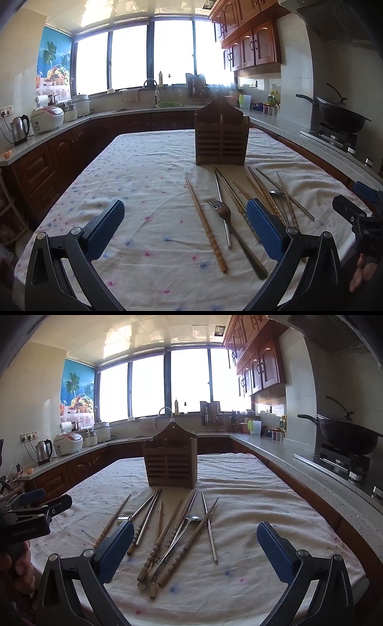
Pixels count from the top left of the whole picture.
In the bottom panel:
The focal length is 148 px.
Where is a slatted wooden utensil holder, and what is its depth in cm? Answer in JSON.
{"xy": [171, 462], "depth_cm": 39.8}
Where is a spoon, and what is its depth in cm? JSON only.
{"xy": [194, 519], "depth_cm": 27.0}
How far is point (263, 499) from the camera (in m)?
0.329
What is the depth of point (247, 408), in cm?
196.3
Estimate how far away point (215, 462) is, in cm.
65.0
